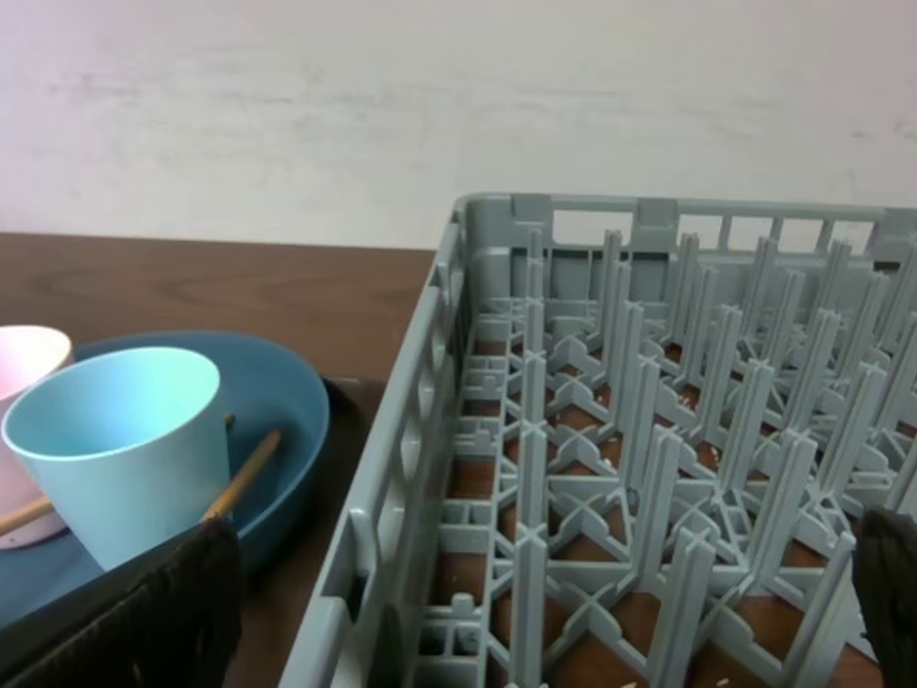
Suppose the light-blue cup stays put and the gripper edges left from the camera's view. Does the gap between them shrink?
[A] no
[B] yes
B
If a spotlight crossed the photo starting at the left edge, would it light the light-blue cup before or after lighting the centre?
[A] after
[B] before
B
